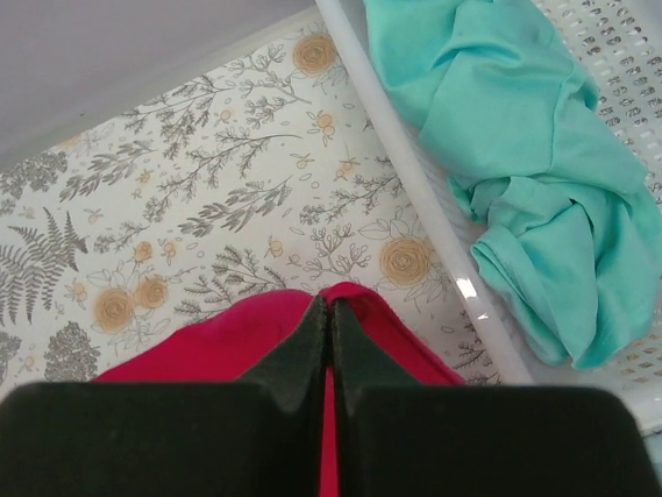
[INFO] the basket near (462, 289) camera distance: 24.6 centimeters
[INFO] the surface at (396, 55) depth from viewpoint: 29.4 centimeters
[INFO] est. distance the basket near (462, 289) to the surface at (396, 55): 15.7 centimeters
